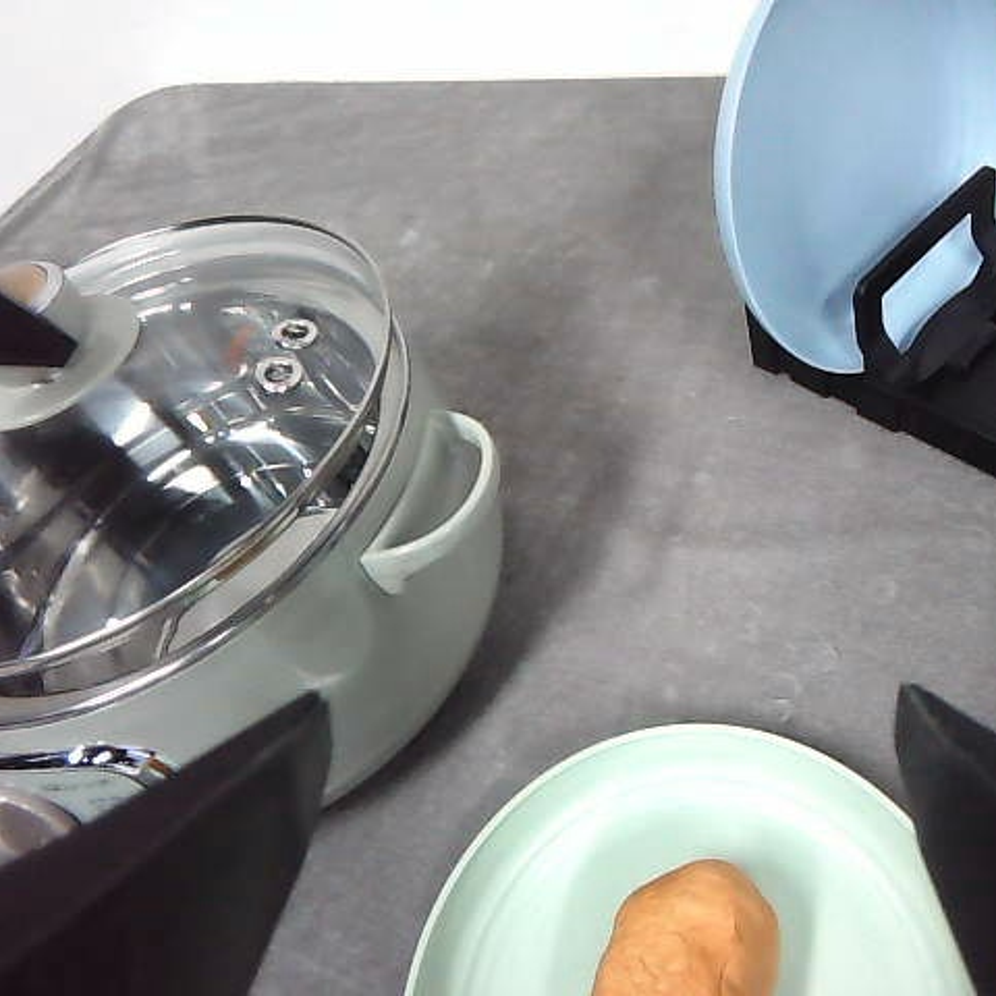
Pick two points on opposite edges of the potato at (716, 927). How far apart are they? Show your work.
Physical size ~ 5.3 cm
Edge pixels: (615, 927), (777, 927)
Size in the image = 777 - 615 = 162 px
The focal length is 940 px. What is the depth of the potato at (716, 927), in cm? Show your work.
Depth = focal length * physical size / size in the image = 940 * 5.3 / 162 = 30.8 cm
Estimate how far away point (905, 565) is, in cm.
42.2
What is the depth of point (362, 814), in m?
0.405
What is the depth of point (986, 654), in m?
0.388
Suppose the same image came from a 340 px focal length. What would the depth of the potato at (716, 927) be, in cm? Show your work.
Depth = focal length * physical size / size in the image = 340 * 5.3 / 162 = 11.1 cm
